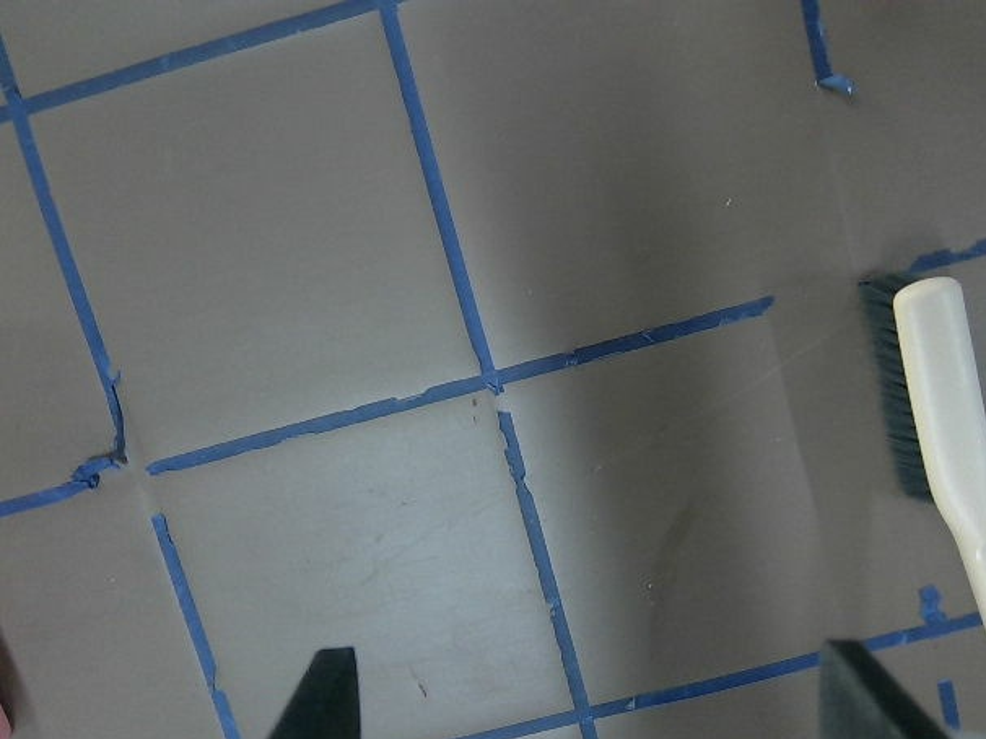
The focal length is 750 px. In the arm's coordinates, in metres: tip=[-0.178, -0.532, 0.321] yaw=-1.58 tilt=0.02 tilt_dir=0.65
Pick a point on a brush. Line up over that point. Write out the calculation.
Brush: pixel (916, 316)
Spot straight below the gripper: (555, 433)
Gap right in the image ≈ 0.200 m
Gap up in the image ≈ 0.072 m
Image right, in the arm's axes = (cos(yaw), sin(yaw)) = (cos(-1.58), sin(-1.58)) = (-0.009, -1.000)
Image up, in the arm's axes = (-sin(yaw), cos(yaw)) = (1.000, -0.009)
Move = gap right * image right + gap up * image up = 0.200 * (-0.009, -1.000) + 0.072 * (1.000, -0.009) = (0.070, -0.201) m
Target = tip + move = (-0.178, -0.532) + (0.070, -0.201) = (-0.108, -0.733) m
Distance to move = sqrt(0.070^2 + (-0.201)^2) = 0.213 m
Already lined up (within 0.02 m)? 0.213 >= 0.02, so no
